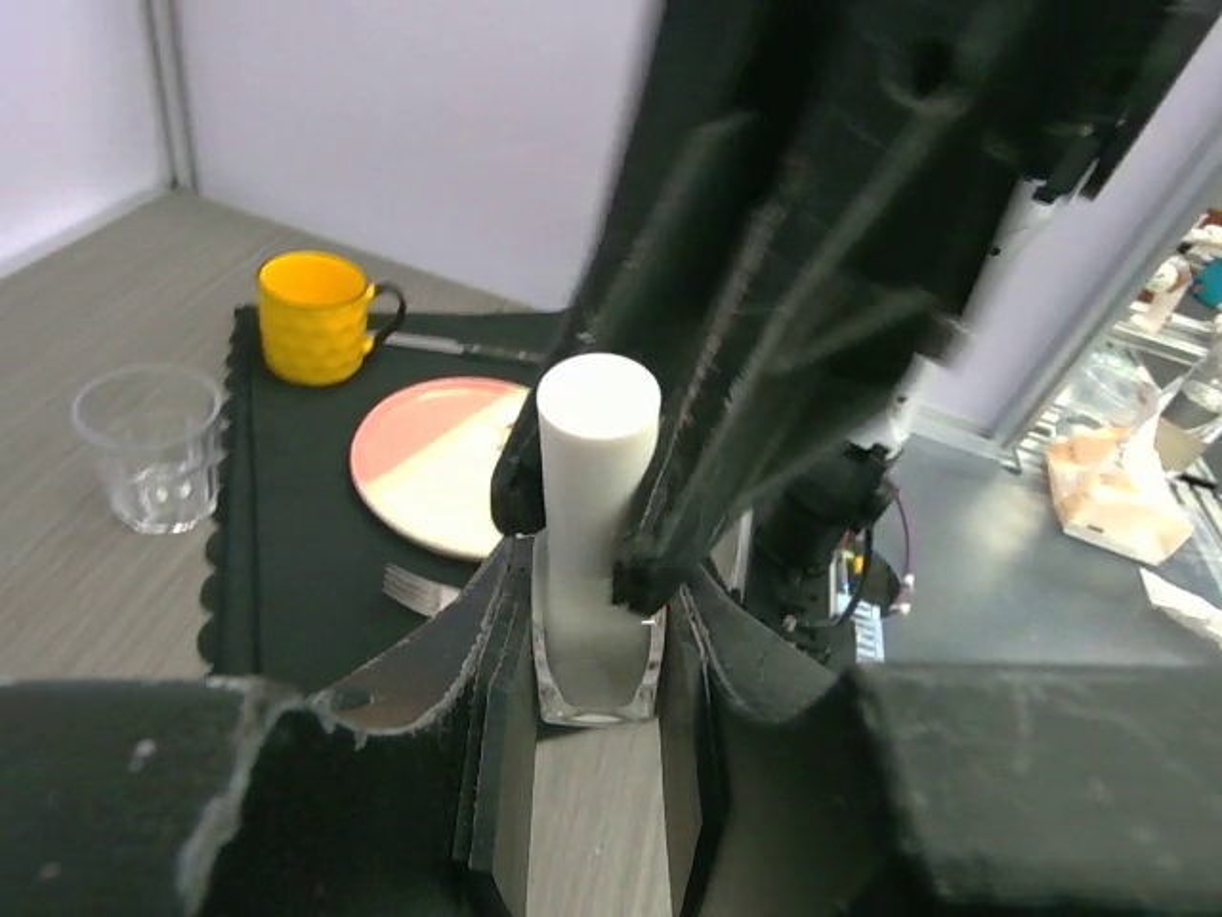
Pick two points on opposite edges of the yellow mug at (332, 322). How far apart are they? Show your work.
True size ≈ 11.2 cm
Edges: (332, 255), (332, 383)
Size in the image = 383 - 255 = 128 px
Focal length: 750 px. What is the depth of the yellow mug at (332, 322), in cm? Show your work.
Depth = focal length × true size / size in the image = 750 × 11.2 / 128 = 65.6 cm
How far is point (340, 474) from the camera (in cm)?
58.1
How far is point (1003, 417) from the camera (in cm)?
85.7
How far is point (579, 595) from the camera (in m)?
0.11
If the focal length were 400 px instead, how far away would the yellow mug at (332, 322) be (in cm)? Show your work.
Depth = focal length × true size / size in the image = 400 × 11.2 / 128 = 35.0 cm
